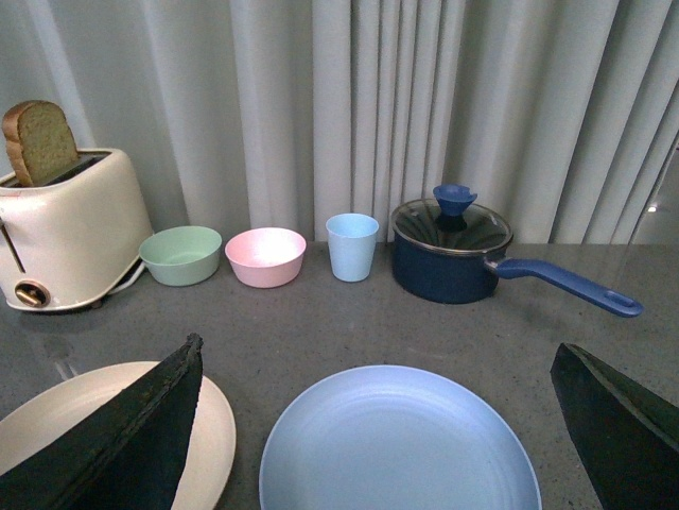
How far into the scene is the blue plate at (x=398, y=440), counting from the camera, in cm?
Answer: 38.7 centimeters
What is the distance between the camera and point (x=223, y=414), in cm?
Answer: 37.6 centimeters
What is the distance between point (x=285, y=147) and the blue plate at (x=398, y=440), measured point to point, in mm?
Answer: 452 millimeters
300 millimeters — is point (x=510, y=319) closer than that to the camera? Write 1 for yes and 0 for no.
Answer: 0
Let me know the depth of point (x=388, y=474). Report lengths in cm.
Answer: 35.9 centimeters
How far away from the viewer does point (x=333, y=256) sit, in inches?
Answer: 23.8 inches
